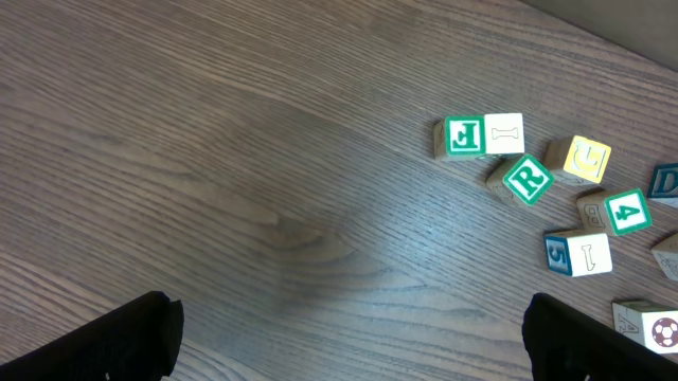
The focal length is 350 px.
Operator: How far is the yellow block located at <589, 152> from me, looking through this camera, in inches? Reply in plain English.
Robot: The yellow block located at <589, 152> sits 10.0 in from the camera.
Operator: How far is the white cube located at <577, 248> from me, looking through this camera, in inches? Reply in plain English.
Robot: The white cube located at <577, 248> sits 9.9 in from the camera.
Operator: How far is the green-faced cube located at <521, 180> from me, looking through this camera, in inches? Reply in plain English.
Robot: The green-faced cube located at <521, 180> sits 10.0 in from the camera.
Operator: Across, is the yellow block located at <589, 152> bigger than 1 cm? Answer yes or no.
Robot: Yes
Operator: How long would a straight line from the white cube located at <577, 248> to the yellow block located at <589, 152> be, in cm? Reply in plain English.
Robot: A string stretched from the white cube located at <577, 248> to the yellow block located at <589, 152> would measure 7.2 cm.
